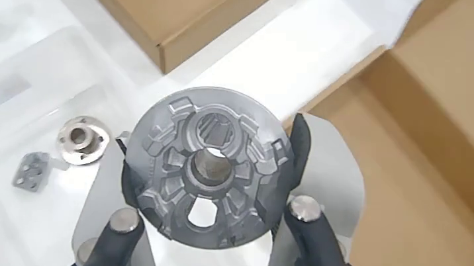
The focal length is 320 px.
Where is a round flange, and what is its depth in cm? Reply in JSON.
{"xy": [84, 139], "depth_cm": 35.0}
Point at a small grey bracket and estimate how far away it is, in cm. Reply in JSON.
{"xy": [31, 170], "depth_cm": 33.8}
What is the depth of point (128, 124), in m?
0.364
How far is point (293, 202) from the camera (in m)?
0.087
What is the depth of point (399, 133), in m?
0.387
